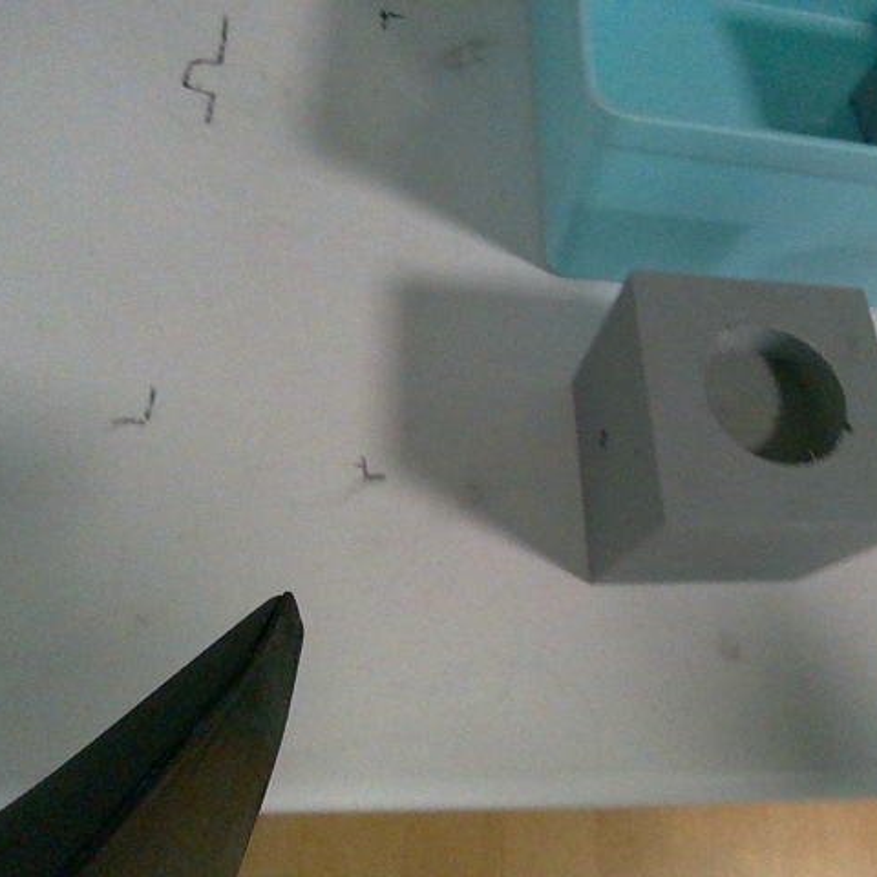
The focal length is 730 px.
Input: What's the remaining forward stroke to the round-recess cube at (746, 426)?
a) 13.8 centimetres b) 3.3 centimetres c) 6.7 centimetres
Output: a
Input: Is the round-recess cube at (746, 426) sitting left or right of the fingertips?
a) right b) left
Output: a
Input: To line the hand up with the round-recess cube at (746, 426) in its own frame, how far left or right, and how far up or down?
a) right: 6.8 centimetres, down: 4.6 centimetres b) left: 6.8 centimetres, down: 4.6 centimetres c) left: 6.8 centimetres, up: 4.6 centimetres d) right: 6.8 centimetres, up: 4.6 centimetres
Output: a
